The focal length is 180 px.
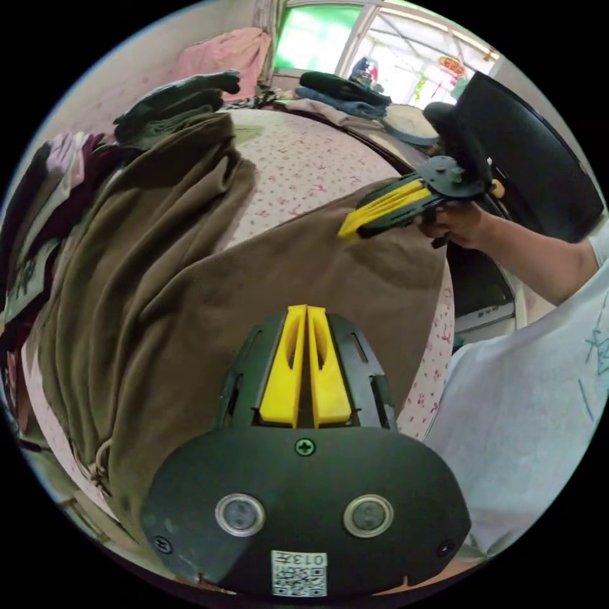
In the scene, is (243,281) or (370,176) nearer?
(243,281)

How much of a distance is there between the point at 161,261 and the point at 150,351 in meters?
0.106

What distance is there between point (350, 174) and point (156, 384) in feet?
1.680

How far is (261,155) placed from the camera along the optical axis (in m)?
0.306

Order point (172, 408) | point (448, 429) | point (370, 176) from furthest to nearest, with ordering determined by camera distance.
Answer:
point (370, 176), point (448, 429), point (172, 408)

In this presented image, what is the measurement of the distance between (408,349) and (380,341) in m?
0.050

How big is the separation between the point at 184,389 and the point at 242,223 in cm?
22.9

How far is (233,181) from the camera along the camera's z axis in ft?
0.766

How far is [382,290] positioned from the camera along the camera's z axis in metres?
0.238

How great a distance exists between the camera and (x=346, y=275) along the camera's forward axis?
232mm

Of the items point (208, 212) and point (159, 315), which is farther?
point (208, 212)

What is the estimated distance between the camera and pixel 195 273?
157mm

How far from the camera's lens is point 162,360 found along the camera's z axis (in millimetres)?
141

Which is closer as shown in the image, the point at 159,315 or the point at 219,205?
the point at 159,315

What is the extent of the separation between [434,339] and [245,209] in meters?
0.366

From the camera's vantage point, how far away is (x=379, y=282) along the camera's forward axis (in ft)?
0.792

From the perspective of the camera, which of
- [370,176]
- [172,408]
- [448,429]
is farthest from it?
[370,176]

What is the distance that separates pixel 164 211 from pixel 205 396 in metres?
0.254

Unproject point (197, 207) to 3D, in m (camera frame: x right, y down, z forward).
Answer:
(-0.148, -0.138, 0.191)

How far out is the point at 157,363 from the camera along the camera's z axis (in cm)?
13.7

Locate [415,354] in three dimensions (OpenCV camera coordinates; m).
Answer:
(0.155, 0.065, 0.222)

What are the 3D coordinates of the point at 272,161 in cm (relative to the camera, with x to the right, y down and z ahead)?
(-7.5, -31.9, 30.3)

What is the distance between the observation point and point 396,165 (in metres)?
0.435
